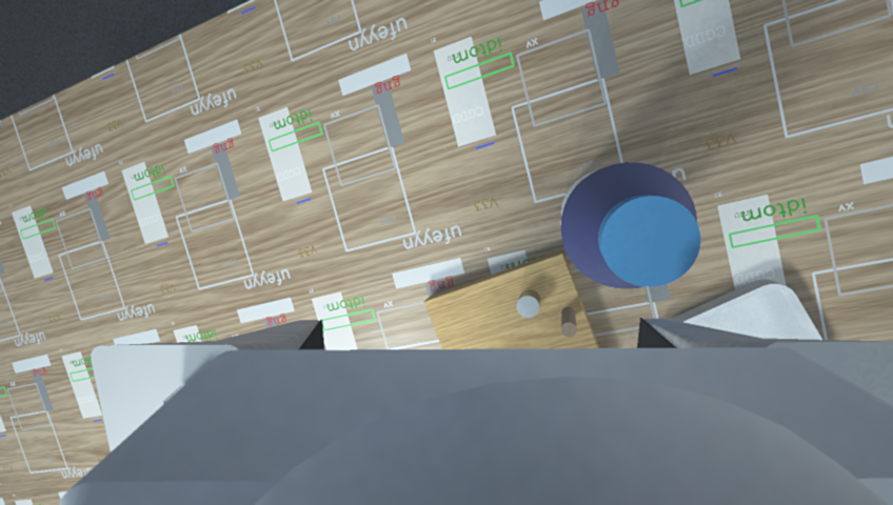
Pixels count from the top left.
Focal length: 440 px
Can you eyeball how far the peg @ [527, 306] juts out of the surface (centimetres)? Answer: 1.9
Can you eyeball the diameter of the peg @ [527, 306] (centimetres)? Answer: 1.5
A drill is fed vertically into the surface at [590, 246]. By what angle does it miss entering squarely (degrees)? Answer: 67
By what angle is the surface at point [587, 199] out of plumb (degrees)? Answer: 23
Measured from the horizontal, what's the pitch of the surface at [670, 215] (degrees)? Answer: 0
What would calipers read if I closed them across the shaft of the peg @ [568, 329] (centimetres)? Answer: 1.0
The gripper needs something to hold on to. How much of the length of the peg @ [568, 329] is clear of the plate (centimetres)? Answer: 3.7
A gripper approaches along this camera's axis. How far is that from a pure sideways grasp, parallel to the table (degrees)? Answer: 73
